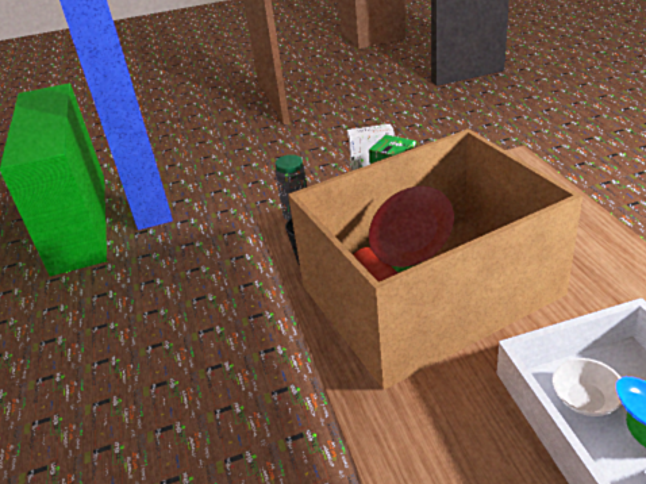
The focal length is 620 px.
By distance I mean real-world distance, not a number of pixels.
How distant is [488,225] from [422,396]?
433 mm

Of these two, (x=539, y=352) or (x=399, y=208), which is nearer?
(x=539, y=352)

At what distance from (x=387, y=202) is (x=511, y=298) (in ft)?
0.94

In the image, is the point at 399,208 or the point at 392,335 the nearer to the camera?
the point at 392,335

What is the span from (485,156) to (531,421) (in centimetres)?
50.7

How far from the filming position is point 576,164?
2672mm

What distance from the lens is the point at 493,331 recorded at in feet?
3.56

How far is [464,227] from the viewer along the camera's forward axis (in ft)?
4.35

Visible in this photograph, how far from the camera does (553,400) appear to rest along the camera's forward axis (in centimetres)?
95.9

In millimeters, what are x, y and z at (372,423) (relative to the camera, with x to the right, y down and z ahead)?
(77, 279, 968)

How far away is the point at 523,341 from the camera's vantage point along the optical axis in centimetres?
96.6

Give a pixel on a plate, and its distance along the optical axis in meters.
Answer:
(411, 226), 1.127 meters

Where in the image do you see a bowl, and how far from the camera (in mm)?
(587, 387), 966 mm

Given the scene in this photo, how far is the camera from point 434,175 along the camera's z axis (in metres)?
1.23

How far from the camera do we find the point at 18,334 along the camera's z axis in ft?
7.21

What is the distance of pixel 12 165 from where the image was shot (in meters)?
2.15

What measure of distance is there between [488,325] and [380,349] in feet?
0.74

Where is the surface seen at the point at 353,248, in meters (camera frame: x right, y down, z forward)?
(0.061, 0.012, 1.231)
